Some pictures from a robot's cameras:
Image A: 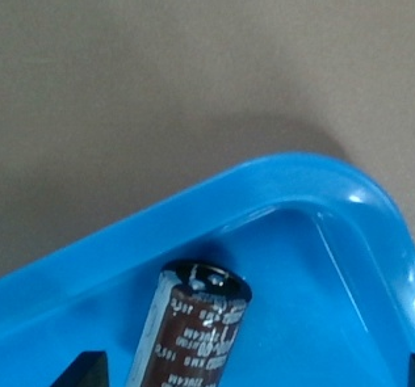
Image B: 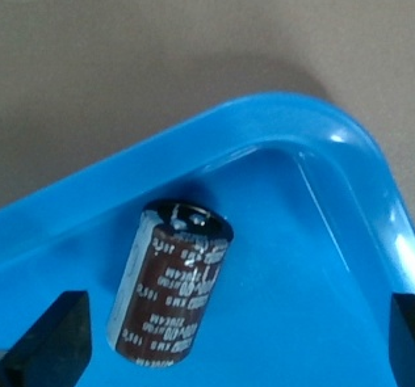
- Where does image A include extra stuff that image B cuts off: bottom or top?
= top
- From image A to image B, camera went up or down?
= down
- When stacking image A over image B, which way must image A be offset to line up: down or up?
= up
